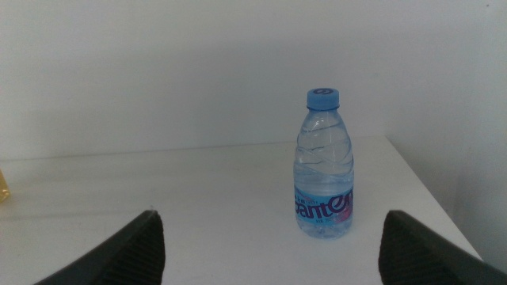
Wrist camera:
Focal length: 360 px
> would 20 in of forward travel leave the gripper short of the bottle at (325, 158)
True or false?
False
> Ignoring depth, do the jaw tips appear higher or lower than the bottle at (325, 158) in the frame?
Lower
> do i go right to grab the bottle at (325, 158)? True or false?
True
